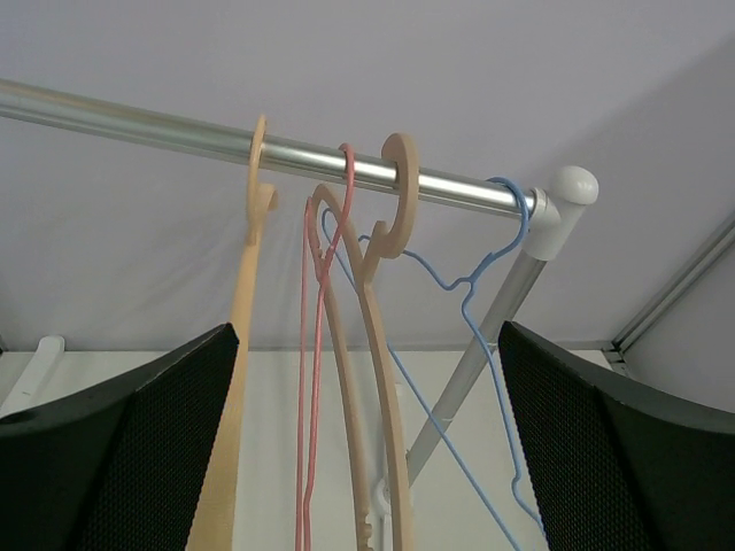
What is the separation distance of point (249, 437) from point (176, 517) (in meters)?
0.599

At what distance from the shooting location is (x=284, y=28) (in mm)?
447

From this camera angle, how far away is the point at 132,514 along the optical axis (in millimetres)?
86

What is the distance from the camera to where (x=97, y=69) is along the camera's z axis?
1.445 ft

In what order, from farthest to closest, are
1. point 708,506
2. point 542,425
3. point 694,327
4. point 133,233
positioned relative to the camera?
point 694,327
point 133,233
point 542,425
point 708,506

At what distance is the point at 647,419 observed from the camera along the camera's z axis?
0.073 m

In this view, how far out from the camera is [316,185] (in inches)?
22.85

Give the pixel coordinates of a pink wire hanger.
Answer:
(315,380)

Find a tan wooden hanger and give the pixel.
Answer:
(236, 380)

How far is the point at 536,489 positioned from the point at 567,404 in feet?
0.113

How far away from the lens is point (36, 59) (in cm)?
42.6

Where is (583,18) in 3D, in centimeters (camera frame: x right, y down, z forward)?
(23.9, -29.2, 49.9)

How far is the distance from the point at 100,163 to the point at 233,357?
47.2cm

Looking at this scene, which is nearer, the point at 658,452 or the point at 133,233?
the point at 658,452

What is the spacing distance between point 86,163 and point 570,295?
81.2cm

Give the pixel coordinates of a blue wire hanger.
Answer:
(471, 292)

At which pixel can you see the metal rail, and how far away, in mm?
(139, 121), 244 mm

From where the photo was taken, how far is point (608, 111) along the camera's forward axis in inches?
23.23

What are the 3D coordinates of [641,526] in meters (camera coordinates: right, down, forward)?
(0.045, 0.041, 0.074)

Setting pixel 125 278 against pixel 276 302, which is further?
pixel 276 302

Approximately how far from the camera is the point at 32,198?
519mm
